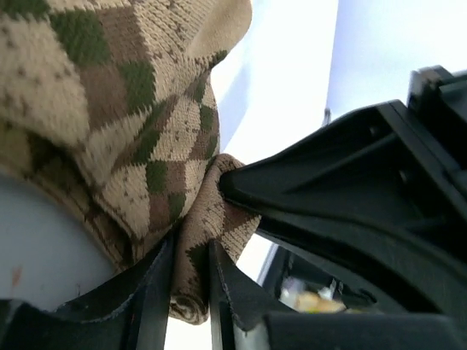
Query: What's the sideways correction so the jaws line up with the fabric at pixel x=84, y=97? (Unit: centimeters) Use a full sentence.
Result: I need to move sideways to line up with the fabric at pixel x=84, y=97, and the move is 2.0 centimeters to the left.
